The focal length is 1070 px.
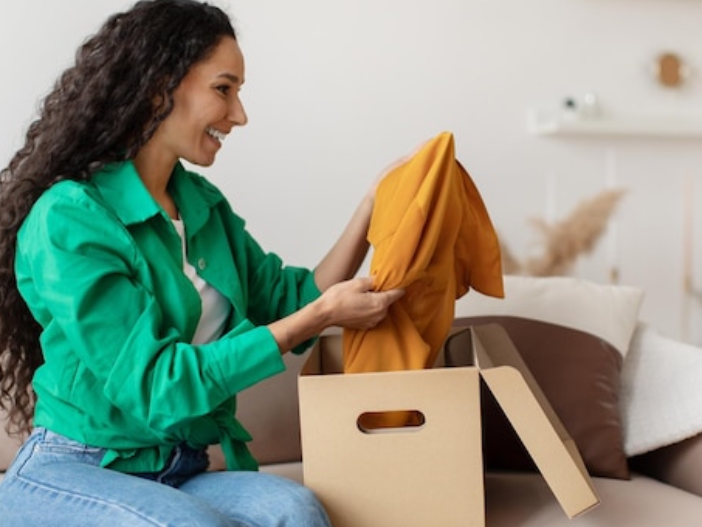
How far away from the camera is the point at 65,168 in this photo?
1797mm

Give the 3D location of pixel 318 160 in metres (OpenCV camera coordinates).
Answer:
(-0.09, -0.30, 3.07)

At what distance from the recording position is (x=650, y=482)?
2082mm

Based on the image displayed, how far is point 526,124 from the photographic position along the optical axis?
11.1ft

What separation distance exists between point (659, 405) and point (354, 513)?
0.78 meters

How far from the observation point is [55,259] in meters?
1.64

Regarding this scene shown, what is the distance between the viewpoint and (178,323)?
174 cm

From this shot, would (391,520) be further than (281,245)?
No

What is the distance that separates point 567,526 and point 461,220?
551 mm

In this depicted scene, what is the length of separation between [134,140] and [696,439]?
1.20m

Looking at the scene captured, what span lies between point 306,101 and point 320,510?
166 cm

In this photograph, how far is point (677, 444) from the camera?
2.12 metres

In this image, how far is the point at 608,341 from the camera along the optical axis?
88.4 inches

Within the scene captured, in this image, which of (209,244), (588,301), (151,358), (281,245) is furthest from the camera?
(281,245)

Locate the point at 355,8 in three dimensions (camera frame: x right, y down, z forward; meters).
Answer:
(0.01, -0.74, 3.09)

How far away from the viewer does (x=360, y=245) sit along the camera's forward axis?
207cm

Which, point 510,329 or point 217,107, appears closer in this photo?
point 217,107

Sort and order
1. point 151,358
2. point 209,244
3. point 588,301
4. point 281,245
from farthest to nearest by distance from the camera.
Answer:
point 281,245
point 588,301
point 209,244
point 151,358

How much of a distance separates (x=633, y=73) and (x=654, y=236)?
1.83 feet

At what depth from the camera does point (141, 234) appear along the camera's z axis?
1768 millimetres

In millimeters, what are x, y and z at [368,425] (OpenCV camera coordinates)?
(30, 282, 1855)

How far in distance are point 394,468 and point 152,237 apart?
1.80ft

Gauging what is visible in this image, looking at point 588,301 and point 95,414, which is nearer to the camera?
point 95,414
